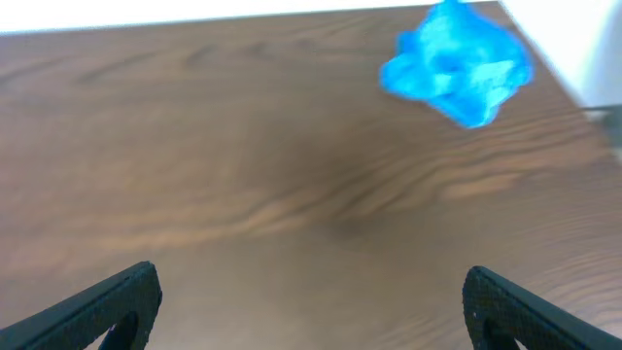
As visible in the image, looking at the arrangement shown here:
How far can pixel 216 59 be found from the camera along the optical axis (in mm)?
442

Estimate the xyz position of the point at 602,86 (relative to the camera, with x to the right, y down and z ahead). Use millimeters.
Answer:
(937, -279, 997)

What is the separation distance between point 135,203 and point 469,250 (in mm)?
367

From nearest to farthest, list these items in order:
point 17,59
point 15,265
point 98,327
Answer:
1. point 98,327
2. point 15,265
3. point 17,59

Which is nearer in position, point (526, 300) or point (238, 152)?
point (526, 300)

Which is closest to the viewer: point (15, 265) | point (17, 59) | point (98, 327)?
point (98, 327)

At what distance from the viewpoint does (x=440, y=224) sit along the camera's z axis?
1.161 feet

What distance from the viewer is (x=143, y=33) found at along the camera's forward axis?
456 millimetres

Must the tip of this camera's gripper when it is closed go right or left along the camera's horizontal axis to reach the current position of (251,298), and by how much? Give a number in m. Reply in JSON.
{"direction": "left", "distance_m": 0.055}

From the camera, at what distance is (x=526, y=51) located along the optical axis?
497 mm

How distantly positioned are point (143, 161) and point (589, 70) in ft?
3.949

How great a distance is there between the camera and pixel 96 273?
0.999 ft

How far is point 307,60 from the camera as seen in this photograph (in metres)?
0.453

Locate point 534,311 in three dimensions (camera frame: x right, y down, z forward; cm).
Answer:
(4.8, 3.0, 6.7)

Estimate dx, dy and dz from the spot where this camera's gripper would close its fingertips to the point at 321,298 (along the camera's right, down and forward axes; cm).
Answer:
(1.3, 8.8, 21.4)

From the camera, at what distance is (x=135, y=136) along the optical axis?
1.237 ft

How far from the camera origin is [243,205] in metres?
0.347

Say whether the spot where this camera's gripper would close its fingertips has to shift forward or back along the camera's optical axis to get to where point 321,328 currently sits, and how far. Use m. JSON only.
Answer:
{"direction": "forward", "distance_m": 0.202}

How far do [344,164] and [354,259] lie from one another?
0.112 metres

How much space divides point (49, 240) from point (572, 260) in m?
0.556

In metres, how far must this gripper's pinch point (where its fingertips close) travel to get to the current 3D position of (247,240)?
0.246

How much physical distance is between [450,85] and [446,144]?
7.5cm

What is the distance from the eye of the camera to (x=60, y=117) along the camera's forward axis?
382mm

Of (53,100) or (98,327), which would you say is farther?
(53,100)

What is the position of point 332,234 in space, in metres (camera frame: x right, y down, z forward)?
(0.026, 0.066, 0.339)

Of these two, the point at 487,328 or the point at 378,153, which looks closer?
the point at 487,328

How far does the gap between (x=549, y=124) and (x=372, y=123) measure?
25.1cm
